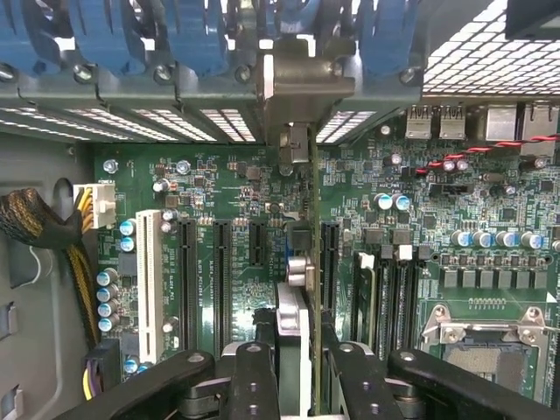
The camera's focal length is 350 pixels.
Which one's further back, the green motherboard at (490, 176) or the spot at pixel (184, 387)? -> The green motherboard at (490, 176).
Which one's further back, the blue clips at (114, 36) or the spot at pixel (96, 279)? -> The spot at pixel (96, 279).
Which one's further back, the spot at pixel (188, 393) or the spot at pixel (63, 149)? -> The spot at pixel (63, 149).
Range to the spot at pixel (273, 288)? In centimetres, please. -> About 20.2 cm.
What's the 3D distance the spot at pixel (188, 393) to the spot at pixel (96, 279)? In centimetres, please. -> About 13.7 cm.
